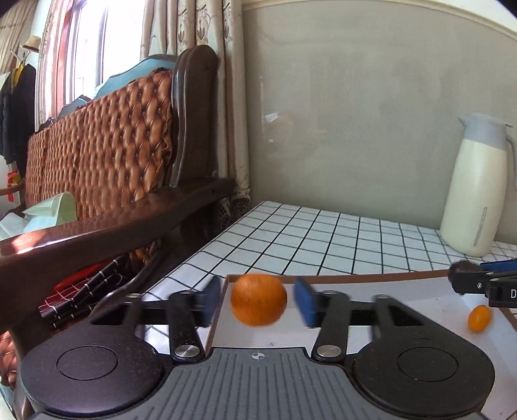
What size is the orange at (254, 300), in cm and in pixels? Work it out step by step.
Actual size ≈ 3.3 cm
Edge pixels: (230, 300), (287, 300)
Size in the image = 287 - 230 = 57 px
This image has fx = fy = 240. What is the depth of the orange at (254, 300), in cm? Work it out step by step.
Depth = focal length × actual size / size in the image = 240 × 3.3 / 57 = 13.9 cm
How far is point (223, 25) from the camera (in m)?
0.46
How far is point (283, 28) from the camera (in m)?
0.46
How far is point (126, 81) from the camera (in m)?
0.56
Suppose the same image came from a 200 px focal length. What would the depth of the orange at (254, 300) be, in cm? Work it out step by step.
Depth = focal length × actual size / size in the image = 200 × 3.3 / 57 = 11.6 cm
